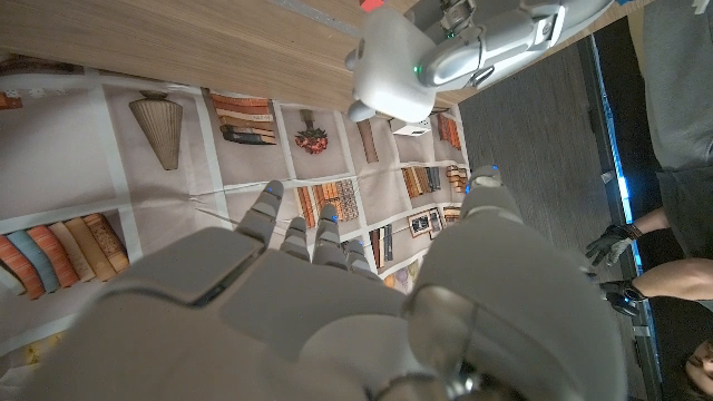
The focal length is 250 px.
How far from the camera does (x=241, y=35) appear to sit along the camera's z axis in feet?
1.335

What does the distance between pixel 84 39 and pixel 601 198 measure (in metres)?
2.135

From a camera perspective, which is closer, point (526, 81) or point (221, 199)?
point (221, 199)

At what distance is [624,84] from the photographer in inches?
52.23

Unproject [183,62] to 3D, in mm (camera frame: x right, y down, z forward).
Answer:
(-317, -241, 442)

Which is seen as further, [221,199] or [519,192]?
[519,192]

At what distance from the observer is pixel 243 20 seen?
0.381 metres

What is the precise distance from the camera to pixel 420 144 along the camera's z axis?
94.9 centimetres

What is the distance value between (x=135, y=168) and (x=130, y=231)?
107 mm

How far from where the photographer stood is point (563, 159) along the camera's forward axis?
151.1 centimetres

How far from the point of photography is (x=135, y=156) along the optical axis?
0.447 metres

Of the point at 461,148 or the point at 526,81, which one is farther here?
the point at 526,81

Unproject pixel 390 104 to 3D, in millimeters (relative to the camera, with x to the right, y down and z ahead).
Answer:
(17, -55, 140)

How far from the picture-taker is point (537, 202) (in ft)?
5.313

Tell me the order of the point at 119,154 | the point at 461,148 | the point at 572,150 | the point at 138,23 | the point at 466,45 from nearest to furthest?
the point at 466,45
the point at 138,23
the point at 119,154
the point at 461,148
the point at 572,150

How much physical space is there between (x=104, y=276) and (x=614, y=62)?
2.160 m

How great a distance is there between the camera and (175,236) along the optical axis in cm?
45.8

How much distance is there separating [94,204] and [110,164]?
0.068 metres

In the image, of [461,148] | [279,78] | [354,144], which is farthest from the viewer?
[461,148]

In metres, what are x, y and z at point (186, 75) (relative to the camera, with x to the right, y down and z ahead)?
(-0.334, -0.237, 0.474)

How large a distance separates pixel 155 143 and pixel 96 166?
0.296 feet

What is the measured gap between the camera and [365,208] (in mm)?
737

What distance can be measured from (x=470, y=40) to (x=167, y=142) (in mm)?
551
